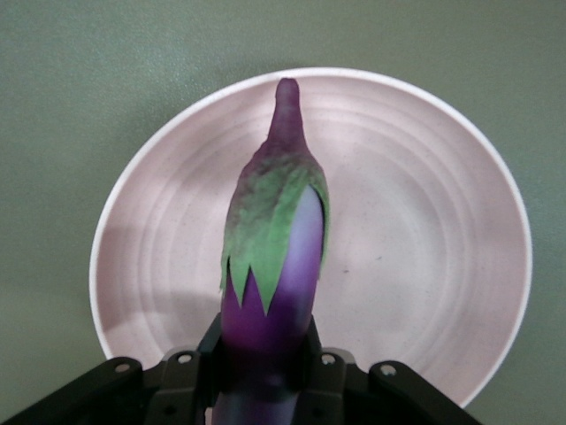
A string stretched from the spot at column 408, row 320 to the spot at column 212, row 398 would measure one hundred eleven millimetres.
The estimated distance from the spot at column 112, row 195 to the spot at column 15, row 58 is seventy-six millimetres.
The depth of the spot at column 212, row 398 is one hundred twenty-three millimetres.
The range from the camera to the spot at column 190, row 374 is one hundred four millimetres.
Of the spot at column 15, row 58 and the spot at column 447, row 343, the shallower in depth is the spot at column 15, row 58.
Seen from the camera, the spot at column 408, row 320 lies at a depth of one hundred eighty-five millimetres.
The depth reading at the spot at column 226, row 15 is one hundred forty-eight millimetres.
